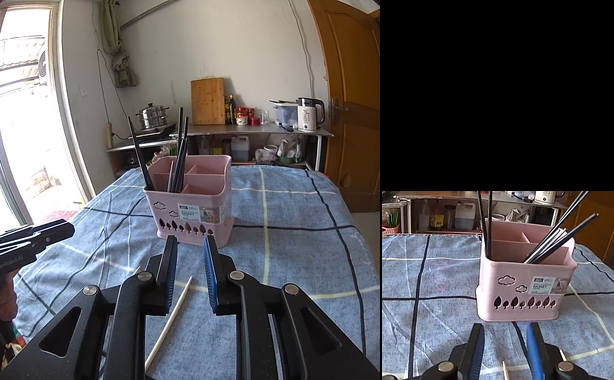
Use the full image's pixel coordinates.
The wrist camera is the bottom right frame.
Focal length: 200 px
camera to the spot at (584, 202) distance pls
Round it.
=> 139 cm
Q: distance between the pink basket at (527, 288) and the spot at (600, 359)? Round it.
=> 17 cm
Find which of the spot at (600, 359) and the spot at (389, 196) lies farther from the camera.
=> the spot at (389, 196)
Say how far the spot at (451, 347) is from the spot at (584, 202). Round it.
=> 156 cm
